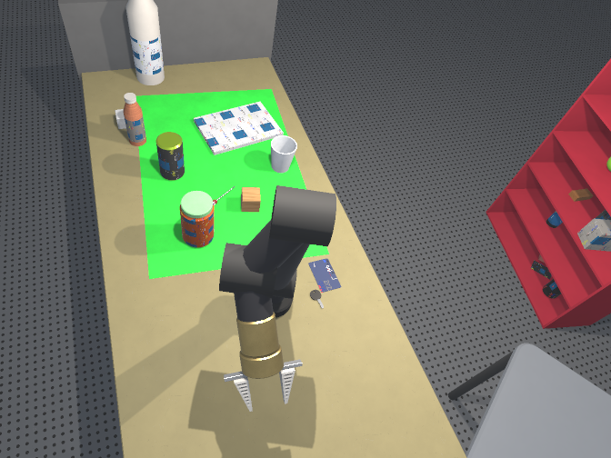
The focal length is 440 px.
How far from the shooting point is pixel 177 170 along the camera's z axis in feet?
3.81

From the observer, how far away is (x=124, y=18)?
51.05 inches

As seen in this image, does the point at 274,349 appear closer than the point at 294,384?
Yes

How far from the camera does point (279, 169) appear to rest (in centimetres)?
125.4

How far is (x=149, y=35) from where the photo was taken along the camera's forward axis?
1268mm

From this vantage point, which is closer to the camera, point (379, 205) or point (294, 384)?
point (294, 384)

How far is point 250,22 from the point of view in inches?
57.38

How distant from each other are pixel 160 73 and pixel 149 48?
10.0 centimetres

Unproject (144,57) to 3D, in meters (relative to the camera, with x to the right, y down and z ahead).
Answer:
(-0.492, -0.522, 1.318)

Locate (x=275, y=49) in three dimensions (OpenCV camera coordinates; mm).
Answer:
(-181, -1088, 2683)

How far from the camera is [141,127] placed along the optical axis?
1196 mm

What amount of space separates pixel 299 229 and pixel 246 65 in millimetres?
1151

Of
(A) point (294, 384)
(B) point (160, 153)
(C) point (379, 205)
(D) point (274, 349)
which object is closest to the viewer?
(D) point (274, 349)

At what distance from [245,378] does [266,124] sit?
88.8 cm

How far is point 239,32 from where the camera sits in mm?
1472

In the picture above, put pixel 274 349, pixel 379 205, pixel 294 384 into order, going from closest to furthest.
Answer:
pixel 274 349 → pixel 294 384 → pixel 379 205

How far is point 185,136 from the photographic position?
1291mm

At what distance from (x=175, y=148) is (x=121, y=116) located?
0.28 metres

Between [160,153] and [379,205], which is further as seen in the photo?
[379,205]

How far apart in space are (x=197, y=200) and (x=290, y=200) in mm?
491

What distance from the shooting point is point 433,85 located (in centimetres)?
271.3

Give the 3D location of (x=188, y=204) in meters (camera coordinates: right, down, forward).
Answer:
(-0.263, -0.054, 0.982)

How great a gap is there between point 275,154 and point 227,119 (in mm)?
246
